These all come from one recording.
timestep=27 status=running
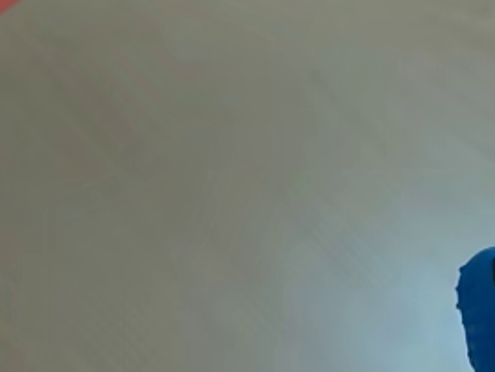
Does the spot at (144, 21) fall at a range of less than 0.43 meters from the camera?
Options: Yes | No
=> Yes
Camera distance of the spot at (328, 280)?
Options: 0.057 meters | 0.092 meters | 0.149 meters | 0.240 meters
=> 0.240 meters
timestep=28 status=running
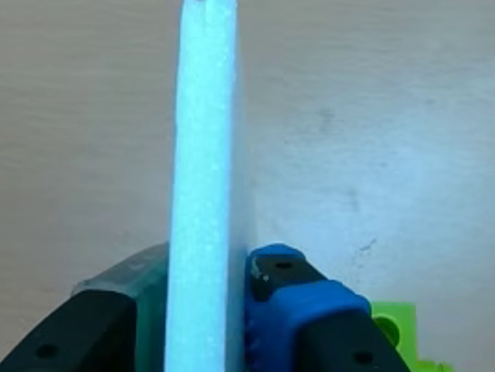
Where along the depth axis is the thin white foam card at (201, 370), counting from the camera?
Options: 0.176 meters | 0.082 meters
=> 0.082 meters
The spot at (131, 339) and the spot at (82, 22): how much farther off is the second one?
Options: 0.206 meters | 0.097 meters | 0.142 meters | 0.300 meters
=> 0.097 meters
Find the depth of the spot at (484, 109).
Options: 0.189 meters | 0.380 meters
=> 0.189 meters
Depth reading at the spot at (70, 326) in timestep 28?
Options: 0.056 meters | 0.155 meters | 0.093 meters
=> 0.093 meters
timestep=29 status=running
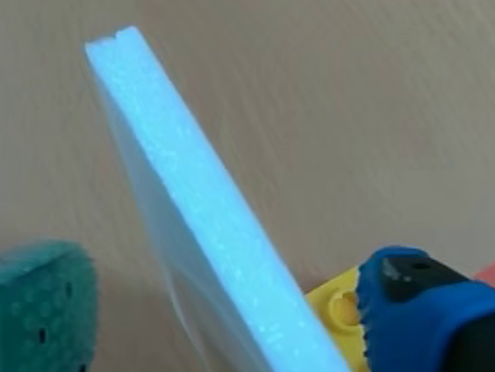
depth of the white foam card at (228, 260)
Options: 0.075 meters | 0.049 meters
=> 0.075 meters
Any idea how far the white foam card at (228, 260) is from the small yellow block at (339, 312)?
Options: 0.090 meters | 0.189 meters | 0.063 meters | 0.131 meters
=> 0.090 meters
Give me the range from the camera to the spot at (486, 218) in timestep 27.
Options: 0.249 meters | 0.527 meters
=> 0.249 meters
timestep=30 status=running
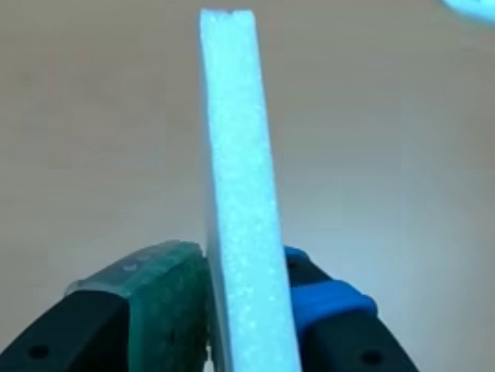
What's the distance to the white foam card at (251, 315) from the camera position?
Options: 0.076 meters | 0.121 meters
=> 0.076 meters
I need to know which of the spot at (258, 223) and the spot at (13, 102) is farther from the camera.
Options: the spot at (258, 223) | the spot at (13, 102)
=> the spot at (13, 102)
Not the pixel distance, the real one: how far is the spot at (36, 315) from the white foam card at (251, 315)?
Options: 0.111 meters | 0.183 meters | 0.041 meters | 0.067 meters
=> 0.183 meters
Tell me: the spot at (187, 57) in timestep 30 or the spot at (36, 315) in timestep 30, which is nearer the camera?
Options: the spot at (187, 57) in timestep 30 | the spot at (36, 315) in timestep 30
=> the spot at (36, 315) in timestep 30
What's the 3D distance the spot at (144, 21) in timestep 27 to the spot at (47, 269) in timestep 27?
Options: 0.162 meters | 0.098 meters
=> 0.098 meters
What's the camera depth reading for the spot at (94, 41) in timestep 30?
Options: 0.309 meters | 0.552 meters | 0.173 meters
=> 0.309 meters
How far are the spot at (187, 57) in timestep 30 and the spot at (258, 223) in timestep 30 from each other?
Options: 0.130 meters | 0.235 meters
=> 0.235 meters
